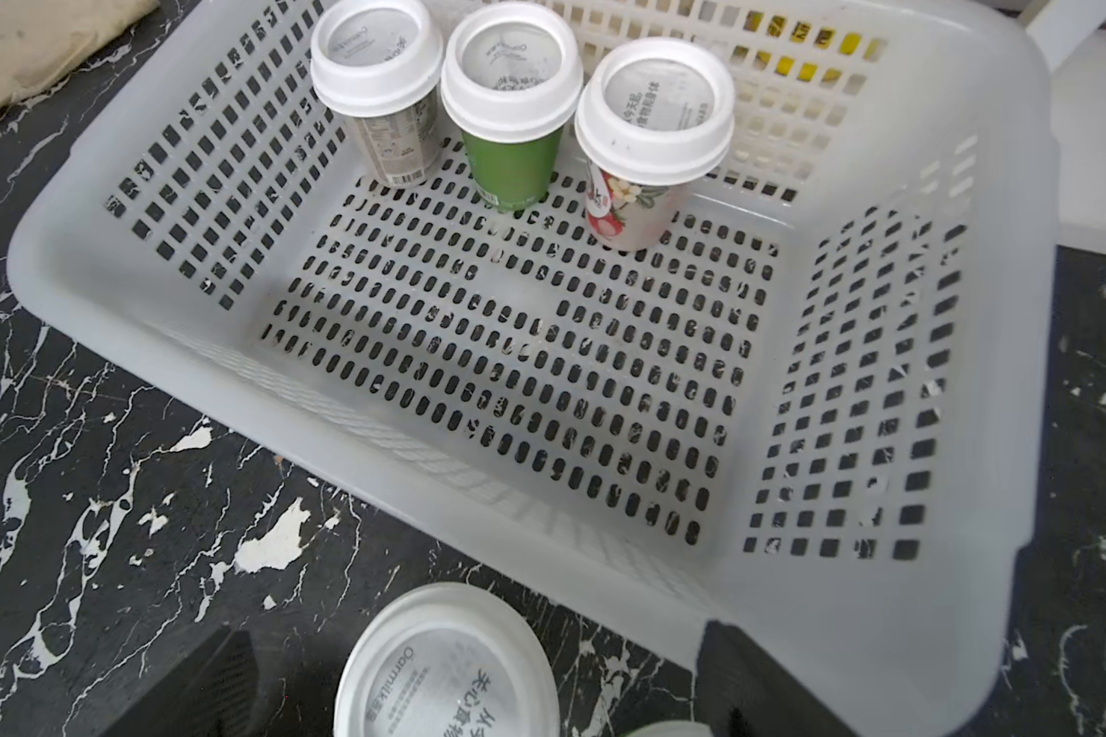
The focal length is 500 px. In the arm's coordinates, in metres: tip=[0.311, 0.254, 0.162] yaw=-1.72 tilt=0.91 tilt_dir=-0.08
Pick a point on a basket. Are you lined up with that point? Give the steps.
Basket: at (726, 423)
Spot straight below the gripper: (499, 640)
Error right in the image ≈ 0.110 m
Error up in the image ≈ 0.089 m
Image right, in the arm's axes = (cos(yaw), sin(yaw)) = (cos(-1.72), sin(-1.72)) = (-0.149, -0.989)
Image up, in the arm's axes = (-sin(yaw), cos(yaw)) = (0.989, -0.149)
Move = error right * image right + error up * image up = 0.110 * (-0.149, -0.989) + 0.089 * (0.989, -0.149) = (0.072, -0.122) m
New position = tip + move = (0.311, 0.254) + (0.072, -0.122) = (0.383, 0.132) m
Length of the move = sqrt(0.072^2 + (-0.122)^2) = 0.142 m
Lined up (within 0.02 m)? 0.142 >= 0.02, so no
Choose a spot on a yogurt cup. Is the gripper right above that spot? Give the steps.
Yogurt cup: at (657, 103)
Spot straight below the gripper: (499, 640)
Error right in the image ≈ 0.074 m
Error up in the image ≈ 0.207 m
Image right, in the arm's axes = (cos(yaw), sin(yaw)) = (cos(-1.72), sin(-1.72)) = (-0.149, -0.989)
Image up, in the arm's axes = (-sin(yaw), cos(yaw)) = (0.989, -0.149)
Move = error right * image right + error up * image up = 0.074 * (-0.149, -0.989) + 0.207 * (0.989, -0.149) = (0.194, -0.104) m
New position = tip + move = (0.311, 0.254) + (0.194, -0.104) = (0.505, 0.150) m
Length of the move = sqrt(0.194^2 + (-0.104)^2) = 0.220 m
Lined up (within 0.02 m)? 0.220 >= 0.02, so no
